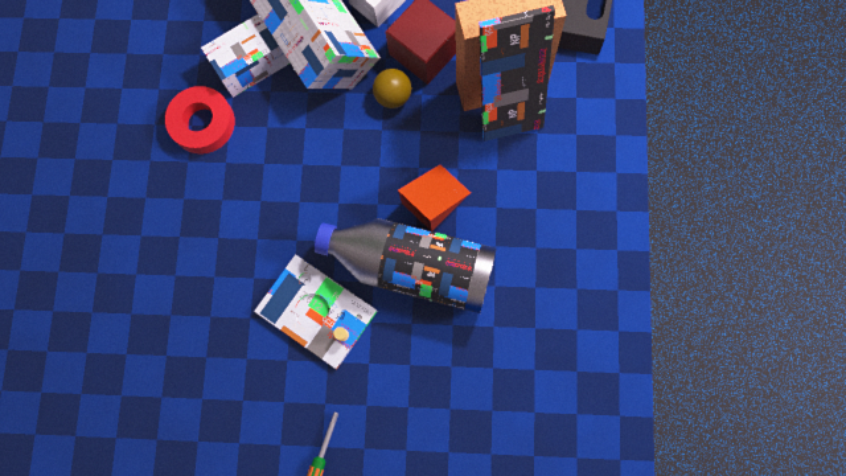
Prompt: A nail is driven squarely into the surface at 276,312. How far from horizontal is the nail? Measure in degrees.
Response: around 90 degrees

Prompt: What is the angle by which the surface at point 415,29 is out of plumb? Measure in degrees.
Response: around 90 degrees

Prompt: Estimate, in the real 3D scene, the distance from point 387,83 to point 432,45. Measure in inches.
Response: around 2 inches

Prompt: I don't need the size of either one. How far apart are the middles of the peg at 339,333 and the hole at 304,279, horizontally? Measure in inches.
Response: around 3 inches

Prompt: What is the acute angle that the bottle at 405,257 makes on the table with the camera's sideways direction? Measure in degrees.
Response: around 15 degrees

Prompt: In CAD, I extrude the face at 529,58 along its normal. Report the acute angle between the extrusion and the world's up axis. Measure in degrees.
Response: around 79 degrees

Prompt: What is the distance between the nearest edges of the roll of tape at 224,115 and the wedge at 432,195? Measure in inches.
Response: around 8 inches

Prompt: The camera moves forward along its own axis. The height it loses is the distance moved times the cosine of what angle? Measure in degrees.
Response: around 13 degrees

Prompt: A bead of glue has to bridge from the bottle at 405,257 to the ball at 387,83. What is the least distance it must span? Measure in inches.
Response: around 5 inches

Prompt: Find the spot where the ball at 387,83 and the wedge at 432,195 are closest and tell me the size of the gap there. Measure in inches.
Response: around 3 inches

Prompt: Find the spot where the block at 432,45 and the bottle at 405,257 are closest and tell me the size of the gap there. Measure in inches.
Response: around 6 inches

